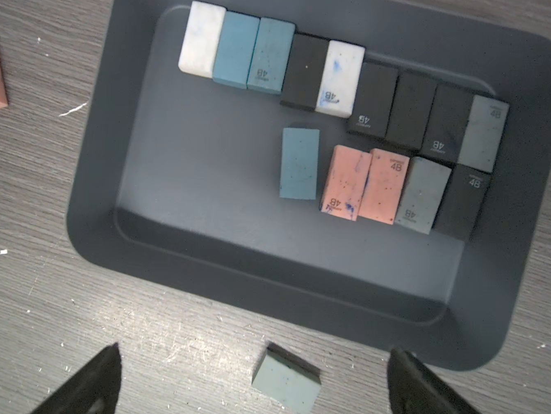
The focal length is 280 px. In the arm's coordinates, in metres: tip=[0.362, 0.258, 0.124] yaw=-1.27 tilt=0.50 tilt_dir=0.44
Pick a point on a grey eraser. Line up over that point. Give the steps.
Grey eraser: at (285, 385)
Going straight down, the gripper lands at: (272, 280)
Error right in the image ≈ 0.010 m
Error up in the image ≈ -0.067 m
Image right, in the arm's axes = (cos(yaw), sin(yaw)) = (cos(-1.27), sin(-1.27)) = (0.296, -0.955)
Image up, in the arm's axes = (-sin(yaw), cos(yaw)) = (0.955, 0.296)
Move = error right × image right + error up × image up = 0.010 × (0.296, -0.955) + (-0.067) × (0.955, 0.296) = (-0.061, -0.029) m
Target = tip + move = (0.362, 0.258) + (-0.061, -0.029) = (0.301, 0.229) m
Length of the move = √((-0.061)² + (-0.029)²) = 0.068 m
Lined up already (within 0.02 m)? 0.068 ≥ 0.02, so no
